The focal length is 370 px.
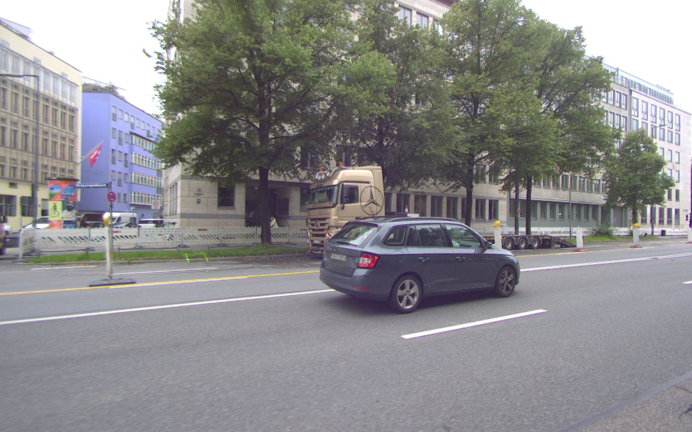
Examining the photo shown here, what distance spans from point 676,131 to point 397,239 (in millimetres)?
79025

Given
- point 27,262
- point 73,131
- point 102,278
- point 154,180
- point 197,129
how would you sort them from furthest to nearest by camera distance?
point 154,180 → point 73,131 → point 197,129 → point 27,262 → point 102,278

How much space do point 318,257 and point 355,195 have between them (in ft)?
33.7

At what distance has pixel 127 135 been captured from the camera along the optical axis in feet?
181

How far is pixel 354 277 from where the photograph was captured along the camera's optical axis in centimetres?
528

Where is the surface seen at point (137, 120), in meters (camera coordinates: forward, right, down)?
(57.99, -32.29, -14.21)

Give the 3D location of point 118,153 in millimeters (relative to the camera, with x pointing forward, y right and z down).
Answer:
(53117, -32327, -8456)

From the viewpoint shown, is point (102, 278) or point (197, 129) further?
point (197, 129)

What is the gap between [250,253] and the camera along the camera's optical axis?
622 inches

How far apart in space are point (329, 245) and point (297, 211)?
21967 mm

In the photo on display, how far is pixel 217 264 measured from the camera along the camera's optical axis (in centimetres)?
1227

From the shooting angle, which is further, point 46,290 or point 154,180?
point 154,180

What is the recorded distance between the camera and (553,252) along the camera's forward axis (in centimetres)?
1654

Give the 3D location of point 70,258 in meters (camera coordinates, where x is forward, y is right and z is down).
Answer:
(13.77, -10.09, 1.50)

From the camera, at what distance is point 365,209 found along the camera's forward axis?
1520cm

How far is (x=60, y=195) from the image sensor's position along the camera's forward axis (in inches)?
884

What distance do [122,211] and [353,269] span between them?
5044 cm

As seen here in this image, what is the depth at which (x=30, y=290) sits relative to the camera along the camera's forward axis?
292 inches

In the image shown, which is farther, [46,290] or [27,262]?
[27,262]

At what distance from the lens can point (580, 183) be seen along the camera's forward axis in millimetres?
45999

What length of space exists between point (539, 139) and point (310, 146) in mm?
14013

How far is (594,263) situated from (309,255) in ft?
36.2

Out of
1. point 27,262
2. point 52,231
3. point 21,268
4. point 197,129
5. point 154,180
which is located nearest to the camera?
point 21,268
